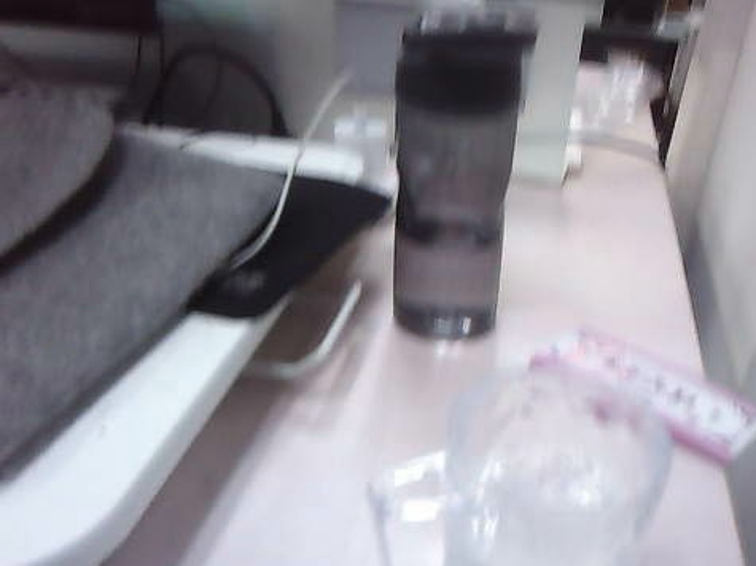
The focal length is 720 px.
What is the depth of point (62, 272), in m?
0.38
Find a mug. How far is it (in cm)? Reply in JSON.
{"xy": [553, 528], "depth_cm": 23.2}
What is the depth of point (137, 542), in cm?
32.6
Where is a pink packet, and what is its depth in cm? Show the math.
Location: (664, 393)
Edge pixels: (560, 342), (750, 441)
Size in the image = sqrt((750 - 560)**2 + (441 - 342)**2) = 214 px
Real size ~ 12.9 cm
Depth = focal length * real size / size in the image = 720 * 12.9 / 214 = 43.4 cm
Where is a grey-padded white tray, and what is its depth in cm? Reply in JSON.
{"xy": [53, 304], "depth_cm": 35.3}
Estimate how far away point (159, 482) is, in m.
0.29
